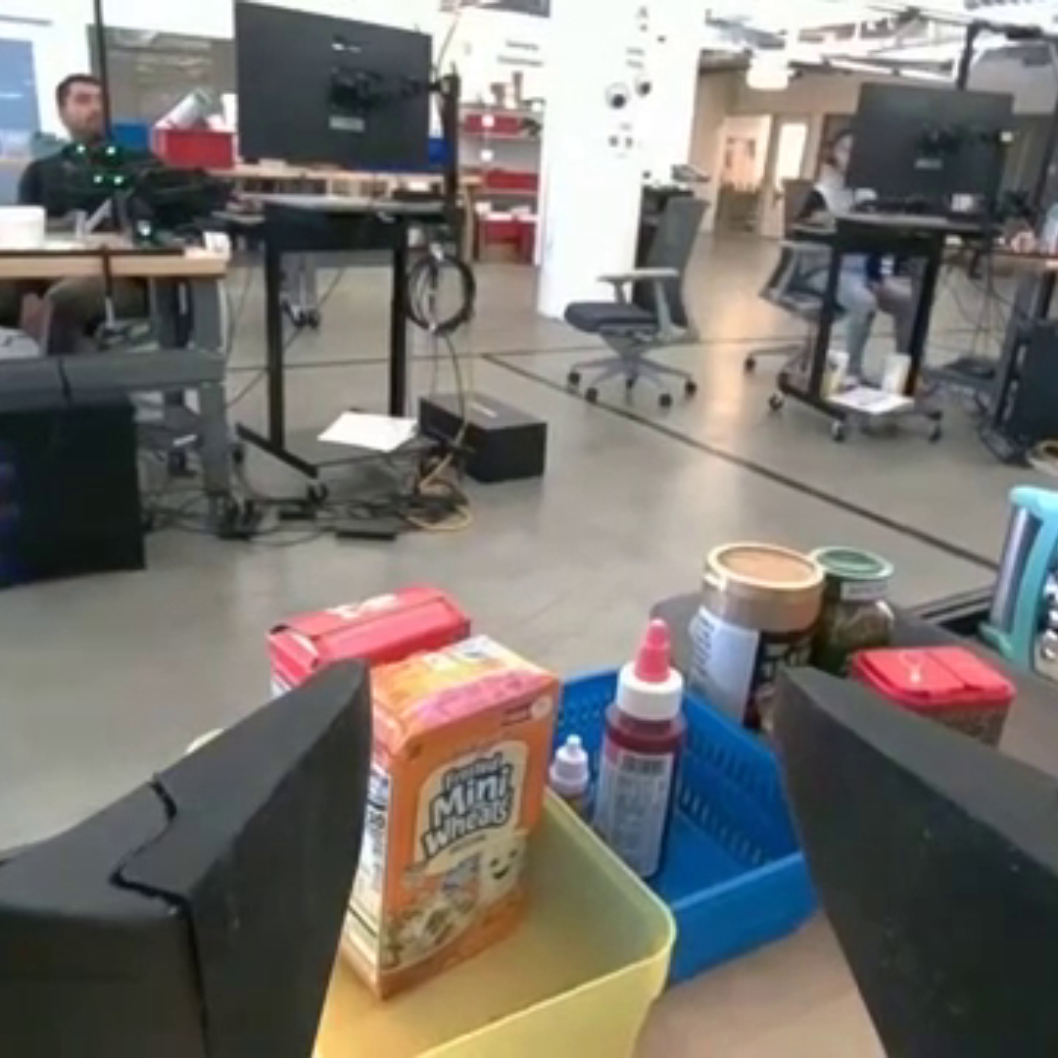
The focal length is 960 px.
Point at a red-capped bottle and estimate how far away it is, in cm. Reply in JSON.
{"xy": [642, 745], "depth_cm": 40.0}
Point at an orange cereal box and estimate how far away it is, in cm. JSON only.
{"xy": [465, 703], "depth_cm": 32.8}
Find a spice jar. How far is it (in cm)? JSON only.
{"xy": [856, 574], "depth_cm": 49.1}
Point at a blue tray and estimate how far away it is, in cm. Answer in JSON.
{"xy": [733, 886], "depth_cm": 35.0}
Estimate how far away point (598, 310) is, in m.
4.359
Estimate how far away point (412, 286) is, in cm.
365.1
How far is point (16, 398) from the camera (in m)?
2.424
